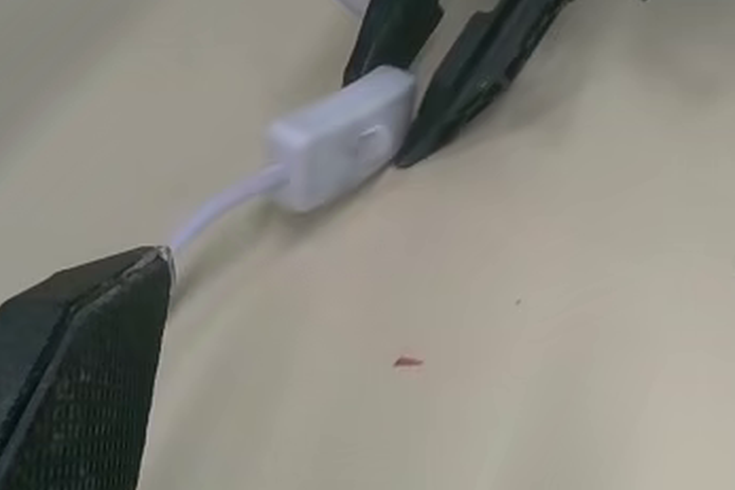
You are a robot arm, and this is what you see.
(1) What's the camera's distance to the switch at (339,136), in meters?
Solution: roughly 0.233 meters
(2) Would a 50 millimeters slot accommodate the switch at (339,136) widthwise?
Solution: yes
